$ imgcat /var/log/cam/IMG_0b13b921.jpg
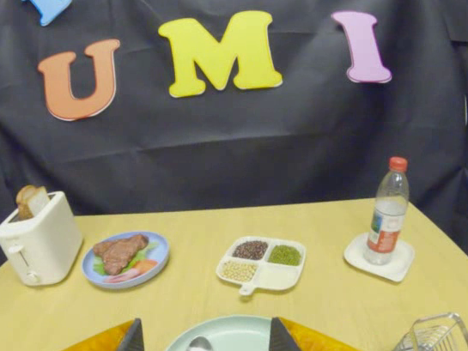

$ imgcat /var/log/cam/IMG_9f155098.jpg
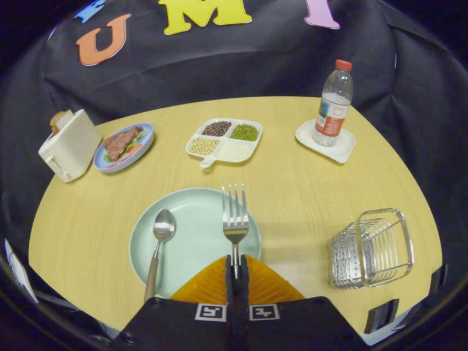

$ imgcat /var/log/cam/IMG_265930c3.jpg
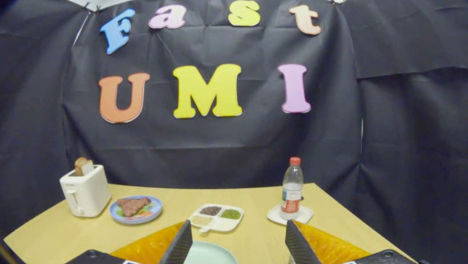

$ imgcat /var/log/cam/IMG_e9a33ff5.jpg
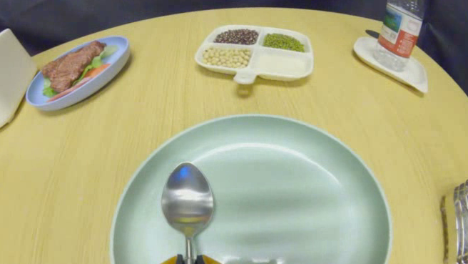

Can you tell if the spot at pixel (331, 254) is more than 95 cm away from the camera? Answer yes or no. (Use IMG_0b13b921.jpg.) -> No.
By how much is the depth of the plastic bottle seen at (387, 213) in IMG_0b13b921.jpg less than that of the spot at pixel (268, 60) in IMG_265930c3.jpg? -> 57.3 cm.
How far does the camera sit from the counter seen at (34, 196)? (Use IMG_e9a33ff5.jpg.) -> 16.9 cm.
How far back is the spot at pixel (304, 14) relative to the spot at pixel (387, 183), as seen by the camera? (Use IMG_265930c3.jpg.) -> 24.9 cm.
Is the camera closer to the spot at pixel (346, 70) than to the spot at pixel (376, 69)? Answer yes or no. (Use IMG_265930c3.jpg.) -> No.
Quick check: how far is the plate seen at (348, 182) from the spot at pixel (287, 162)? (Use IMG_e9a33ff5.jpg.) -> 5.7 cm.
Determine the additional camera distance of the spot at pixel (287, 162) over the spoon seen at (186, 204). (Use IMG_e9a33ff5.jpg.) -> 3.6 cm.
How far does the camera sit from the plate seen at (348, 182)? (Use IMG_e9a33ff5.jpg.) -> 17.1 cm.
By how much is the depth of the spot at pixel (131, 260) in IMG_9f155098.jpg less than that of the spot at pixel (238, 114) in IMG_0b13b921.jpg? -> 65.8 cm.
